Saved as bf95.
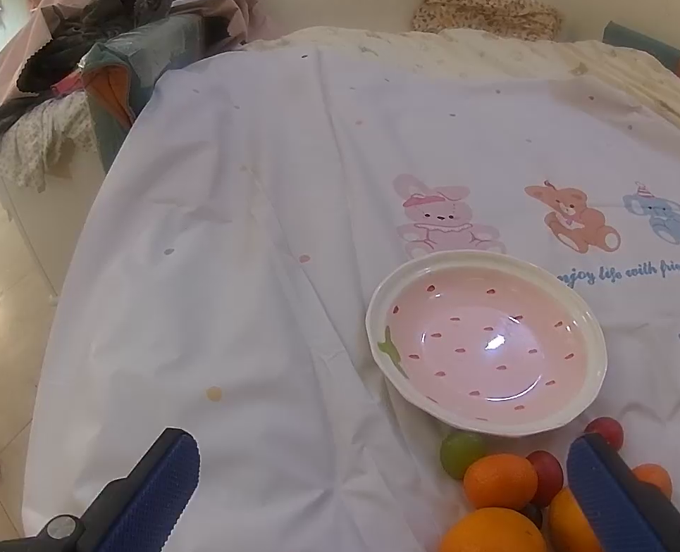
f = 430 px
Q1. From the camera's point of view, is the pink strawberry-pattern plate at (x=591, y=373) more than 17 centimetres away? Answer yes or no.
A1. yes

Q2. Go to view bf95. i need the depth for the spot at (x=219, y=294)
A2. 36 centimetres

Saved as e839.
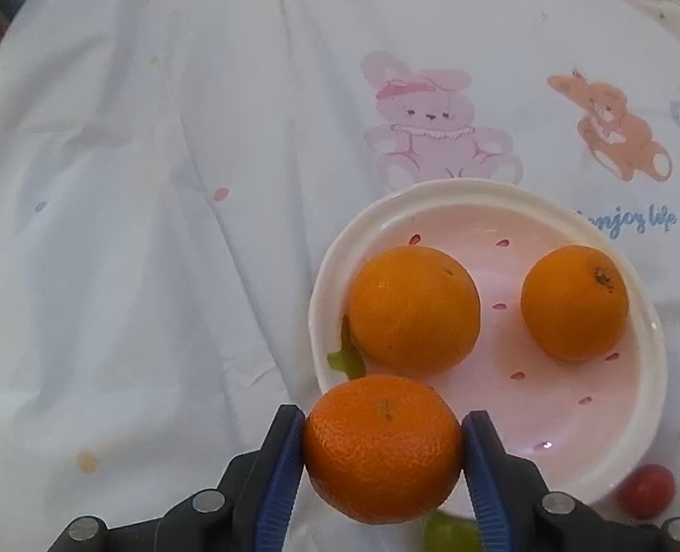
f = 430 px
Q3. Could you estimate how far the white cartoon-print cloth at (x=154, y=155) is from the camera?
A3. 27 centimetres

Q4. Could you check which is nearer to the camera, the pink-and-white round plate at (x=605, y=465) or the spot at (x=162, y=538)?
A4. the spot at (x=162, y=538)

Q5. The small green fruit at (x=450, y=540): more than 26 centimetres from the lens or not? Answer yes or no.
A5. no

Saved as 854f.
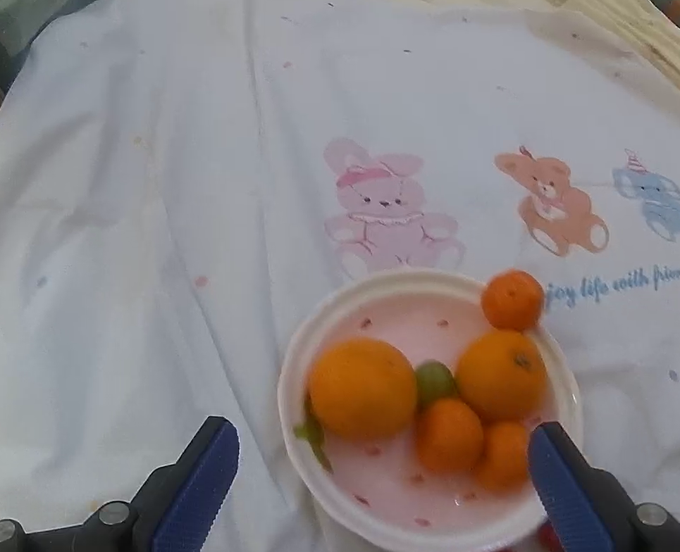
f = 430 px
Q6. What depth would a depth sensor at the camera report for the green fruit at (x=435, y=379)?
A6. 26 centimetres

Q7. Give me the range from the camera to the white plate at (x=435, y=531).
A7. 21 centimetres

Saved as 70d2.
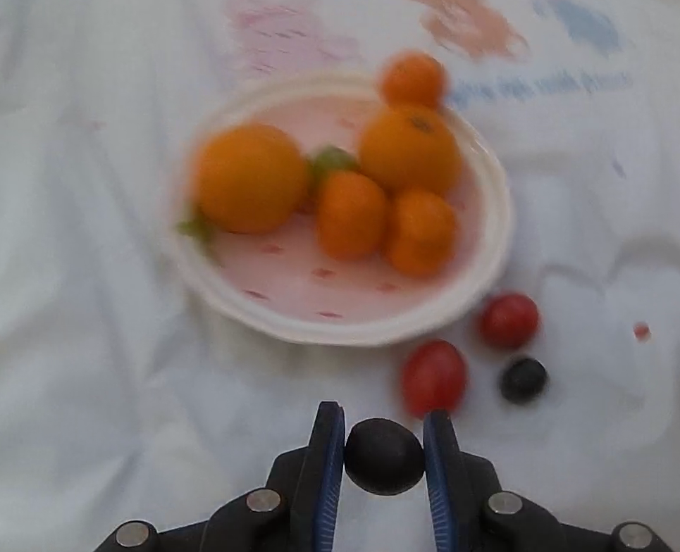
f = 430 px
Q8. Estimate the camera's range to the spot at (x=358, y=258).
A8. 24 centimetres

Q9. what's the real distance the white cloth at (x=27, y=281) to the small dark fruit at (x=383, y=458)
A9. 21 centimetres

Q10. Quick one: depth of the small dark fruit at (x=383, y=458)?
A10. 11 centimetres

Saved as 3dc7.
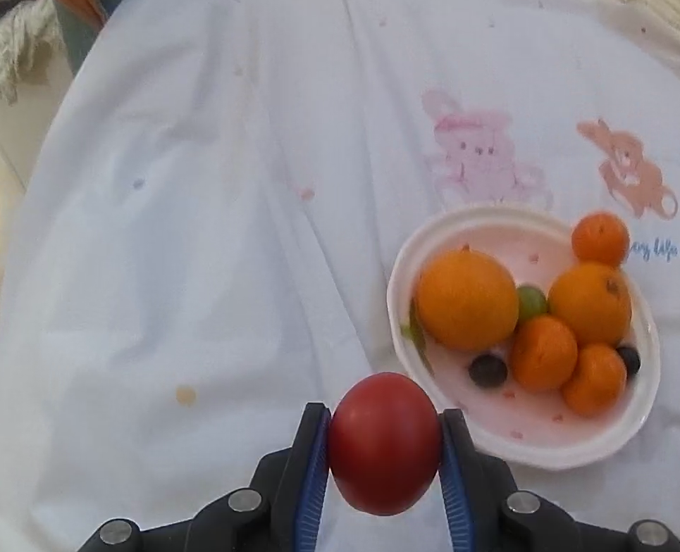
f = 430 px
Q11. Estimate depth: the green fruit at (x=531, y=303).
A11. 26 centimetres

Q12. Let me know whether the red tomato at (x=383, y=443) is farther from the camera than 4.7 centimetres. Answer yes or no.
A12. yes

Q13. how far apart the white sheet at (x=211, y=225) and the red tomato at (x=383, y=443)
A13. 22 centimetres

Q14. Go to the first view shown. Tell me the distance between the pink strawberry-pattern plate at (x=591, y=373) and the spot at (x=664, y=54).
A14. 138 centimetres

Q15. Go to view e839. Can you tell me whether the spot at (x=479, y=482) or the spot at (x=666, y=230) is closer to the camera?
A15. the spot at (x=479, y=482)

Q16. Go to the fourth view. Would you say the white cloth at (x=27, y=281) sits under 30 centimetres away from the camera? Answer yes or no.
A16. yes

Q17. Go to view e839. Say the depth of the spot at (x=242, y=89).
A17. 31 centimetres

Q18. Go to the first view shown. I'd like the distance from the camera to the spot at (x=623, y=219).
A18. 47 centimetres

